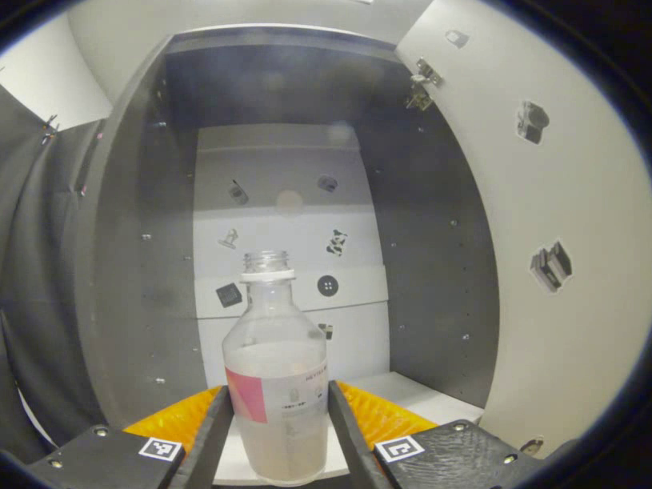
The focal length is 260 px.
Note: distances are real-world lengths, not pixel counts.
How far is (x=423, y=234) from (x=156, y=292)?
1.214 ft

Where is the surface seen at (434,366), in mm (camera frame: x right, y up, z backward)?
(178, -205, -329)

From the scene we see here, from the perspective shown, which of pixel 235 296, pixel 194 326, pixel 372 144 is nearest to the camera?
pixel 194 326

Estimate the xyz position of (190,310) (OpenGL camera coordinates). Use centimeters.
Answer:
(-21.3, -11.9, -35.3)

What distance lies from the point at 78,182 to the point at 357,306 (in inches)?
36.25

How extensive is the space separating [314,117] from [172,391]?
0.62 metres

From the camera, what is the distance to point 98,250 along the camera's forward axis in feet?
0.40

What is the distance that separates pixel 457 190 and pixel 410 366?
33.0cm

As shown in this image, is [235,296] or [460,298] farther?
[235,296]

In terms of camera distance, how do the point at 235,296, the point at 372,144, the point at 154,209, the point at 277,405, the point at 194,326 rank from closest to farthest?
the point at 277,405
the point at 154,209
the point at 194,326
the point at 235,296
the point at 372,144

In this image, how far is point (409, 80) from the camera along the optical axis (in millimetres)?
304

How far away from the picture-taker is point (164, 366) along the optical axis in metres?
0.20

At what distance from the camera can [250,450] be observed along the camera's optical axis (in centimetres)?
11.0

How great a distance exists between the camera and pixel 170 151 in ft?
0.94

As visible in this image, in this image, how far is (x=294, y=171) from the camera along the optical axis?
51.1cm

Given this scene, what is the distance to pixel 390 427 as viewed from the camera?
83 millimetres

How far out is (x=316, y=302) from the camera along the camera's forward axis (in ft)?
1.44

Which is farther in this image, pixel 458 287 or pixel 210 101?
pixel 210 101

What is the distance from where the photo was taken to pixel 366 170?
0.54m

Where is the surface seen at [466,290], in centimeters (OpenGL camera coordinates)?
(18.2, -6.1, -28.6)

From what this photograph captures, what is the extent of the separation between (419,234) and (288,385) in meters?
0.34

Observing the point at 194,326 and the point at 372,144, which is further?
the point at 372,144

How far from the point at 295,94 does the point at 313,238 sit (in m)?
0.32
